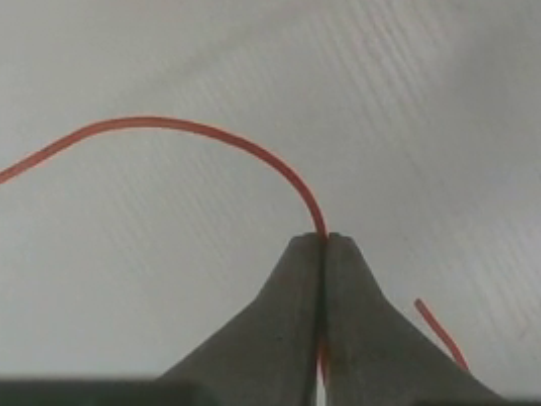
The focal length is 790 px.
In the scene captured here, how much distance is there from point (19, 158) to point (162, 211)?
6.1 centimetres

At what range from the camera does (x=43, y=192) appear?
0.307m

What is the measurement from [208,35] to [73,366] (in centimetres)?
15.0

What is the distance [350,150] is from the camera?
0.862 feet

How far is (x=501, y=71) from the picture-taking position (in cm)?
23.9

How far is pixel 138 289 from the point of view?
30.8 centimetres

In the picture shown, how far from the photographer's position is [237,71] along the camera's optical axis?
0.266 metres

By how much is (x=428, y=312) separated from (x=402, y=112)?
7.1cm

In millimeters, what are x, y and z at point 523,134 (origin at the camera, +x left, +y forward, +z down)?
(-80, 243, -22)

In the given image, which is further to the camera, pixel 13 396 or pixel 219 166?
pixel 219 166

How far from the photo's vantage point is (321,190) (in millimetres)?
271

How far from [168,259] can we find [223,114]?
62 mm

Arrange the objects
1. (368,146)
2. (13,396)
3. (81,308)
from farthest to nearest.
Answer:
1. (81,308)
2. (368,146)
3. (13,396)

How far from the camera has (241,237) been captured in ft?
0.939

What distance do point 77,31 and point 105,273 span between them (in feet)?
0.304

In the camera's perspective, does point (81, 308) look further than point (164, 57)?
Yes

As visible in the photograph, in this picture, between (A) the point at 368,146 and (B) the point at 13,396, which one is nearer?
(B) the point at 13,396

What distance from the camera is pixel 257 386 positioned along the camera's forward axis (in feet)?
0.251

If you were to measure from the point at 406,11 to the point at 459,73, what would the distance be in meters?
0.026

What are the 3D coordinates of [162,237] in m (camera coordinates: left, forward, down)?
(0.040, 0.297, 0.012)

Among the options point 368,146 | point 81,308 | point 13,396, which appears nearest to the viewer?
point 13,396

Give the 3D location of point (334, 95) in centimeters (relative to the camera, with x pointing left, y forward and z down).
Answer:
(-2.1, 25.9, -3.6)

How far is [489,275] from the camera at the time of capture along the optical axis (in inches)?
10.30
